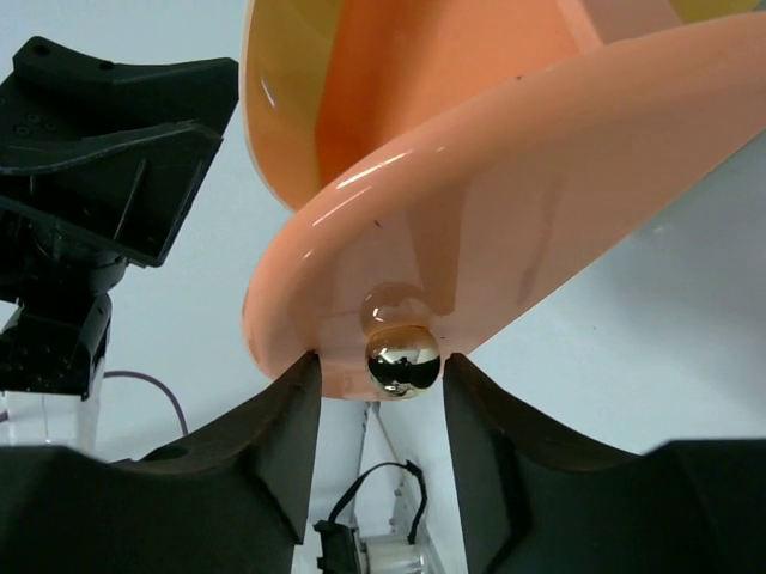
Measured from the camera, the small metal knob at x=402, y=353 is 5.2 inches away.
Compared with the fingertips, the small metal knob at x=402, y=353 sits off to the side by 0.2 inches to the right.
